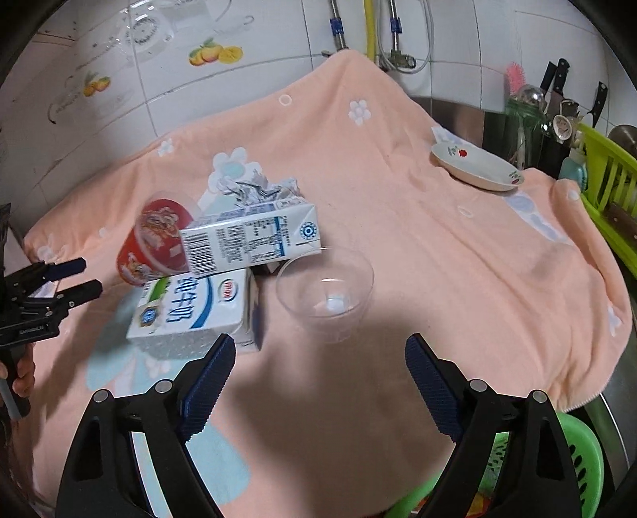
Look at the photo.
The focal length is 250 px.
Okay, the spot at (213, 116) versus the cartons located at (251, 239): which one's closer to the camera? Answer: the cartons located at (251, 239)
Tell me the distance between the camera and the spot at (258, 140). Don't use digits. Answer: three hundred ninety millimetres
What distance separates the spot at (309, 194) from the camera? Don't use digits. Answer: three hundred thirty-nine millimetres
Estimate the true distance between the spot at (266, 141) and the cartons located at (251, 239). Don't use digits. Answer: three hundred six millimetres
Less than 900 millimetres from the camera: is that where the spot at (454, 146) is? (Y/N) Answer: Y
